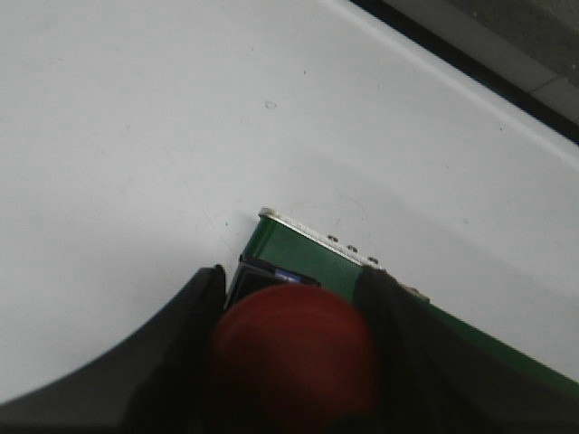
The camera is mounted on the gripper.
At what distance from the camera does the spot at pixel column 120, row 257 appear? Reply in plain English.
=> 11.7 inches.
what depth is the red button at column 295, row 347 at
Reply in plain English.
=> Its depth is about 3.8 inches.
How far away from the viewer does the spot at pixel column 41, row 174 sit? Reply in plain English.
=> Roughly 11.7 inches.
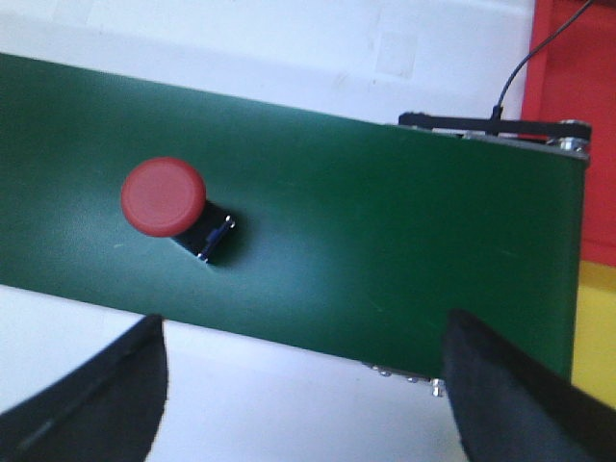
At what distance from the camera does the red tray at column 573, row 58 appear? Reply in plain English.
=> 15.2 inches.
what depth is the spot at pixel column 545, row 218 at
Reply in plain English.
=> Its depth is about 11.2 inches.
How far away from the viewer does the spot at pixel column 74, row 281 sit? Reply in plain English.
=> Roughly 10.9 inches.
